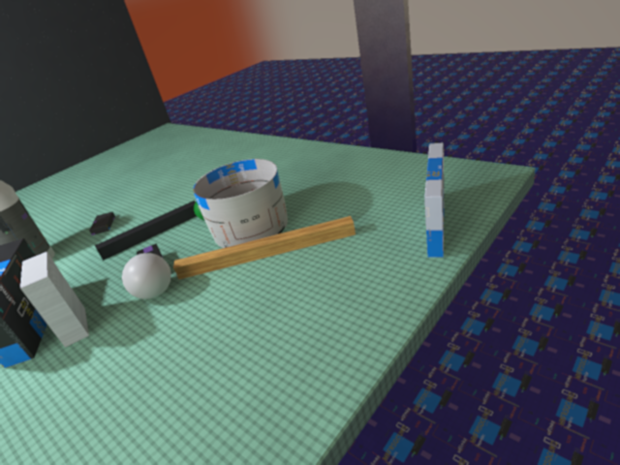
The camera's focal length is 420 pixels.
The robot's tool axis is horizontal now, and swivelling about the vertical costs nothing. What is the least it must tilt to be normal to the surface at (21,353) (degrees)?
Around 0°
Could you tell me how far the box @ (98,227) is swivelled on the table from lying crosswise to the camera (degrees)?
Around 79°
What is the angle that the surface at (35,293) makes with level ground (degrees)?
Around 90°
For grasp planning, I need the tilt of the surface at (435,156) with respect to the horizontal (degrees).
Around 0°
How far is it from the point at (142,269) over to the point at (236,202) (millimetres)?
Around 139 mm
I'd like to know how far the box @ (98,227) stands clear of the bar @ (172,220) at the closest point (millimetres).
Around 73 mm
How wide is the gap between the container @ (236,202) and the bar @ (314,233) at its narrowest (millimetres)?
Around 13 mm
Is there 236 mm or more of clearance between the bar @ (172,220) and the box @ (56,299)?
Nope
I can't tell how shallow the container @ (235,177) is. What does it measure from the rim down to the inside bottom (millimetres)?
Around 76 mm
